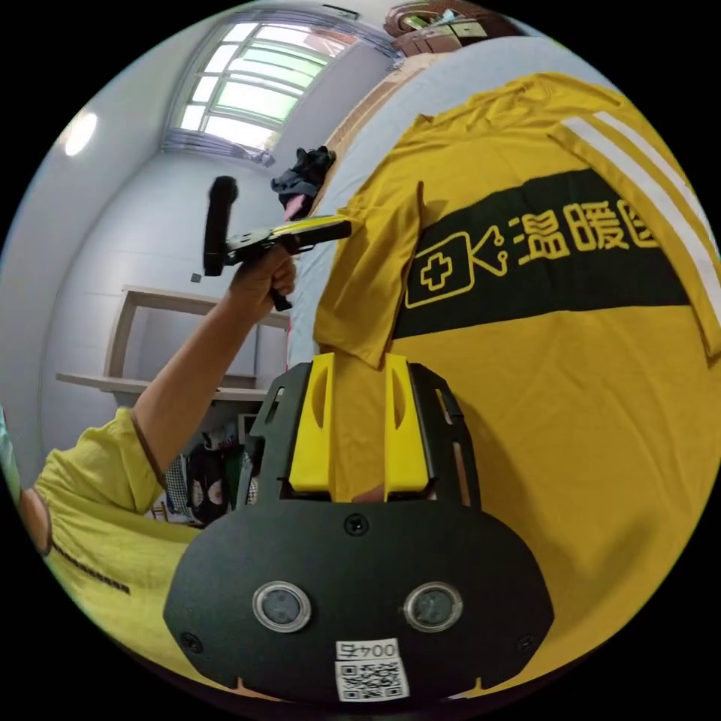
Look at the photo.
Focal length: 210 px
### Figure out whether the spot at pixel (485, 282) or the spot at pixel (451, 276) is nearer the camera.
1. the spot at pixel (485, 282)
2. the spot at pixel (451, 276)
1

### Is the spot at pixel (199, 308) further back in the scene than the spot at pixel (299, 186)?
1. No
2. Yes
2

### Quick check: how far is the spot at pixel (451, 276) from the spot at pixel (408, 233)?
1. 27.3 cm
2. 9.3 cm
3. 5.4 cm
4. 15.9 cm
2

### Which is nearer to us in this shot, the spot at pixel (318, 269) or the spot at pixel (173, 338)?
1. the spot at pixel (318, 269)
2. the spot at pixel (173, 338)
1

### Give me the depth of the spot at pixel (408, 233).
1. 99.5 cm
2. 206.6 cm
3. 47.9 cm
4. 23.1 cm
4

